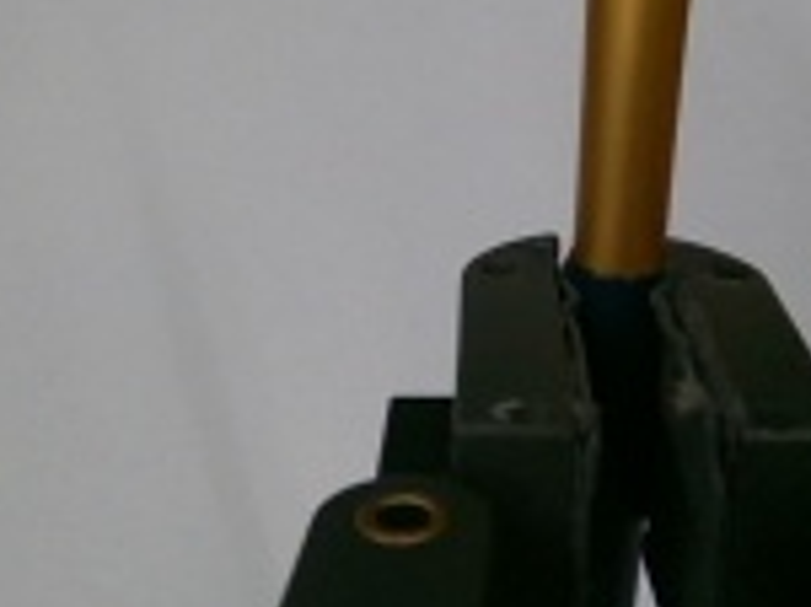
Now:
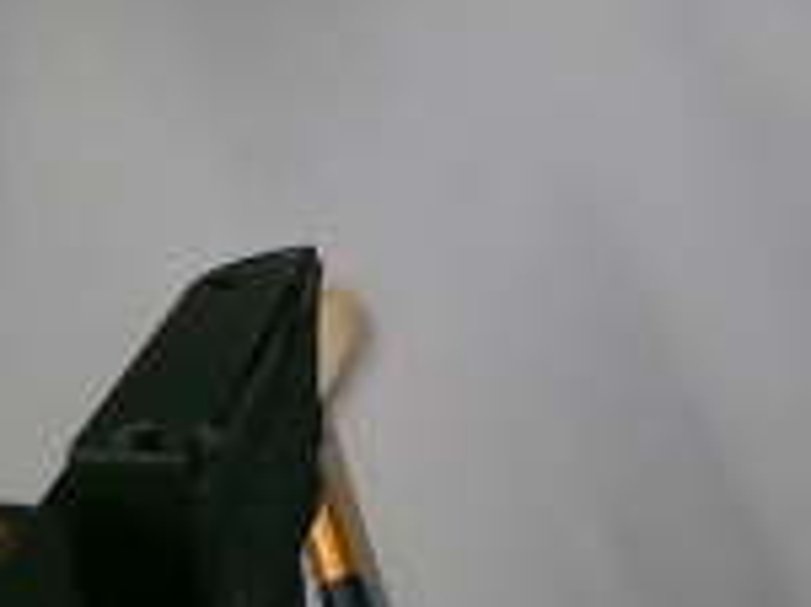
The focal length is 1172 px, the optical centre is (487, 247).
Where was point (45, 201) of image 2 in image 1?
out of view
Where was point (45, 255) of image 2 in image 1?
out of view
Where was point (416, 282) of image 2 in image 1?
out of view
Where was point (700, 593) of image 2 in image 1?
out of view
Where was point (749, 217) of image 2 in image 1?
out of view
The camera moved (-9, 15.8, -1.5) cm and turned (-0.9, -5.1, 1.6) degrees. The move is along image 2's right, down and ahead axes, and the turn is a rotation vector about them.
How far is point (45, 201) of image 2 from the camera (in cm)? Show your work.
In image 1: out of view, so can't triangulate
Depth by eye ~ 22.8 cm
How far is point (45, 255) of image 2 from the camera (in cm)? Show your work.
In image 1: out of view, so can't triangulate
Depth by eye ~ 22.2 cm
